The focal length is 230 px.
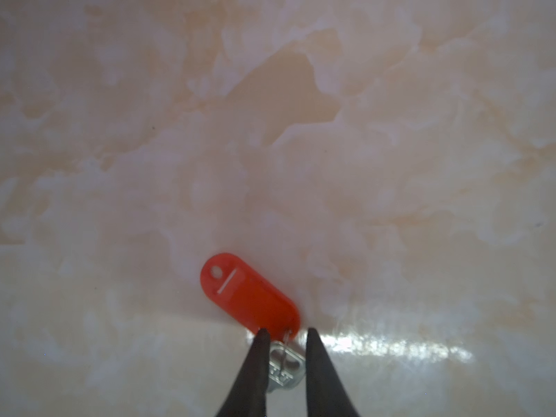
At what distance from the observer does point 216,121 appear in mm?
94

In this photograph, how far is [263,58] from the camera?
8.9 centimetres

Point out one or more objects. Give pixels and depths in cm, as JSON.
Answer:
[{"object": "red tag", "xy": [250, 292], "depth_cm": 10.1}]

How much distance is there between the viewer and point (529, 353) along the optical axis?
0.306 ft

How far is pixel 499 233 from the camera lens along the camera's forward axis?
0.288ft

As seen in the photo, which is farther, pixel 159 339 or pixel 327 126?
pixel 159 339

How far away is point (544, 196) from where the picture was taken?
84mm

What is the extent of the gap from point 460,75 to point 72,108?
153 millimetres

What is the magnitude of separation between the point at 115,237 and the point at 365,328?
117 mm

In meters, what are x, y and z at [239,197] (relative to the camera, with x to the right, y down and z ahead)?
(-0.016, -0.004, 0.098)

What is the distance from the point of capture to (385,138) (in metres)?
0.088

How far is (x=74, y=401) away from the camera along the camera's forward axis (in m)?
0.124

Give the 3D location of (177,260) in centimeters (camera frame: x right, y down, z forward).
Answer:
(-4.5, 2.2, 10.5)

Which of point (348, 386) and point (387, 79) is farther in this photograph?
point (348, 386)

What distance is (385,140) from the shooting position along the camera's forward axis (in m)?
0.088
